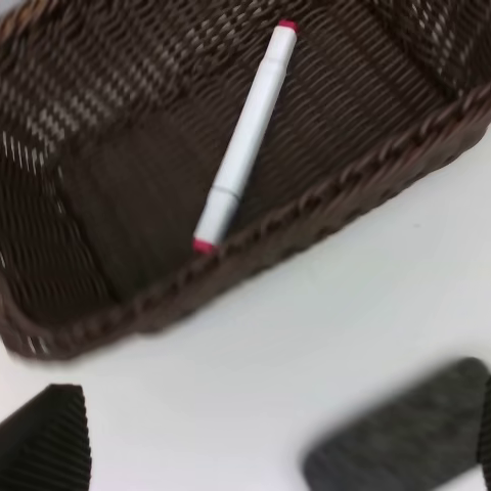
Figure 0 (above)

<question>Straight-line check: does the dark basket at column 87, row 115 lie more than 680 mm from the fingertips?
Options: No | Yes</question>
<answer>No</answer>
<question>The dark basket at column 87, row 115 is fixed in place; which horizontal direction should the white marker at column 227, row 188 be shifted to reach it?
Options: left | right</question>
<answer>left</answer>
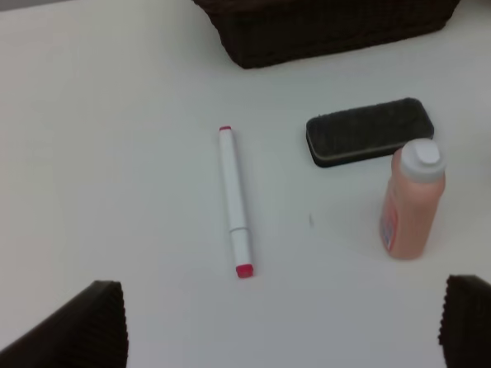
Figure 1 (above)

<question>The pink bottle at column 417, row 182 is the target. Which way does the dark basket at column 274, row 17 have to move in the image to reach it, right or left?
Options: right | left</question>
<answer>right</answer>
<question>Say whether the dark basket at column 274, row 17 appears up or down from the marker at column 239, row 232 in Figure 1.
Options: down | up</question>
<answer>up</answer>
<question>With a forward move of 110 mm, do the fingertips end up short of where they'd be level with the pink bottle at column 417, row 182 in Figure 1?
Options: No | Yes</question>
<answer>Yes</answer>
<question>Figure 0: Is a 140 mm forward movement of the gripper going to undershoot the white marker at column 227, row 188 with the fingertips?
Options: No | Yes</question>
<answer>Yes</answer>
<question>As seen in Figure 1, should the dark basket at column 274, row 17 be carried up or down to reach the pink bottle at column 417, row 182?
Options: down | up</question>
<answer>down</answer>
